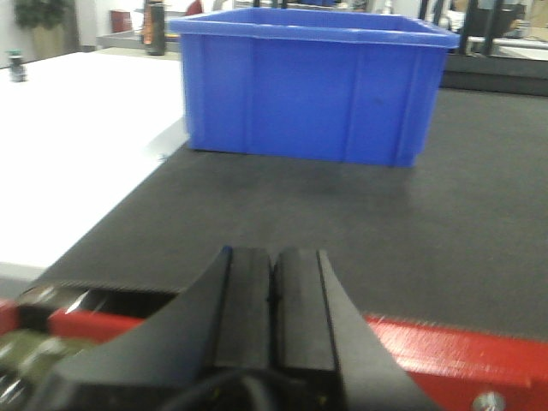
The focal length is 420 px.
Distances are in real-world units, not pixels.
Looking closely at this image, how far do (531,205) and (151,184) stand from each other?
43.6cm

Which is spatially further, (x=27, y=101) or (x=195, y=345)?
(x=27, y=101)

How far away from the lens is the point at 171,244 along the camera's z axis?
38.1 centimetres

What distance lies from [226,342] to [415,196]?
45.2 centimetres

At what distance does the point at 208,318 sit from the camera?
0.086 m

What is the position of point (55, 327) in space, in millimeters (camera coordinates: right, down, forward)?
(-143, 97, 293)

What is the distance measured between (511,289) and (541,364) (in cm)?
8.1

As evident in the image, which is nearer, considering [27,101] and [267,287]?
[267,287]

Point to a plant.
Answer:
(38,13)

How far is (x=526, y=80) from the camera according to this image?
1042 millimetres

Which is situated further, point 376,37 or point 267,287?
point 376,37

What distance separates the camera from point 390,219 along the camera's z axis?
1.448ft

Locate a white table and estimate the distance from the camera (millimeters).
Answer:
[77,146], 651 millimeters

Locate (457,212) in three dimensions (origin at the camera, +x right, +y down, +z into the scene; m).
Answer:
(0.210, 0.029, 0.461)

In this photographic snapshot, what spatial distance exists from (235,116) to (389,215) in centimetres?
24.0

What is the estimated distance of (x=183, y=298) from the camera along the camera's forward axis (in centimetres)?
9.4

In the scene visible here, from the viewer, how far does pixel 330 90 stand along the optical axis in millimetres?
534

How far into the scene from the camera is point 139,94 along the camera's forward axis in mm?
947

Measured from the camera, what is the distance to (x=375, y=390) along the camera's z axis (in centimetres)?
6.9
